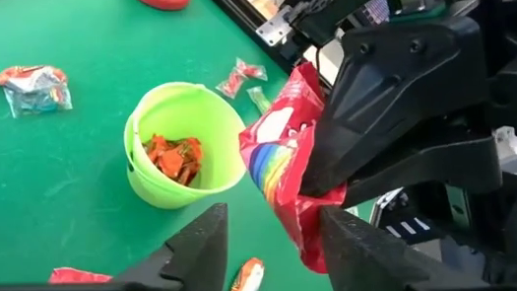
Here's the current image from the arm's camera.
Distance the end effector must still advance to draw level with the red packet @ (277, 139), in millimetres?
The red packet @ (277, 139): 23 millimetres.
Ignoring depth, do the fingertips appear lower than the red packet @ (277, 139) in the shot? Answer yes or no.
Yes.
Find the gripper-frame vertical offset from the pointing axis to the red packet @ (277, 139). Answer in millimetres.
You'd move 21 millimetres up.
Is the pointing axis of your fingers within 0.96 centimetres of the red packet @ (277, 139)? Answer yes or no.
no
